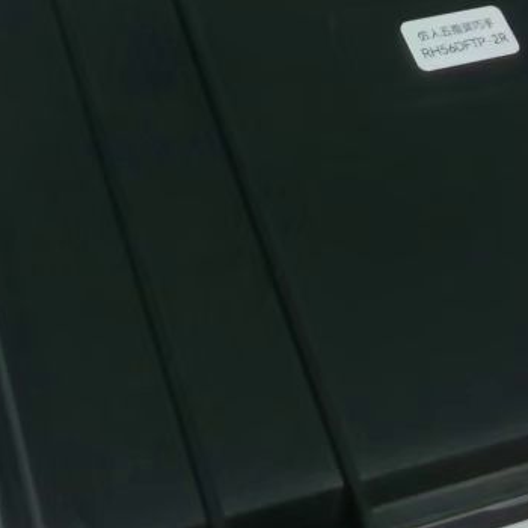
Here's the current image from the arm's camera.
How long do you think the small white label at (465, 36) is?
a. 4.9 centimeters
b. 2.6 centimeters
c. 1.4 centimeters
b
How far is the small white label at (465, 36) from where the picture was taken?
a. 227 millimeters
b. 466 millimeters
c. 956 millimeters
a
